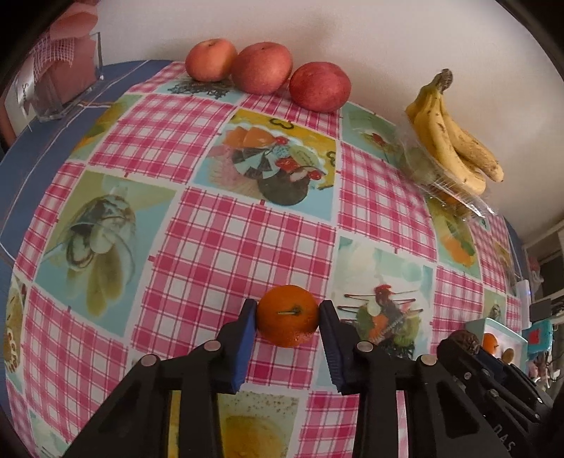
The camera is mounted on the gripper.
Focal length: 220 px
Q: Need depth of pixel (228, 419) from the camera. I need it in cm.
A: approximately 10.4 cm
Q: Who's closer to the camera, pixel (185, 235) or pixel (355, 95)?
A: pixel (185, 235)
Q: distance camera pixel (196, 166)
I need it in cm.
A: approximately 15.9 cm
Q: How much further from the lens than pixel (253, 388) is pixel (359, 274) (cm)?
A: approximately 4.8 cm
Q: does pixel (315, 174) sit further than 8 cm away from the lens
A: yes
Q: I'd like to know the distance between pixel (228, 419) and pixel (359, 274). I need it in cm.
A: approximately 14.4 cm
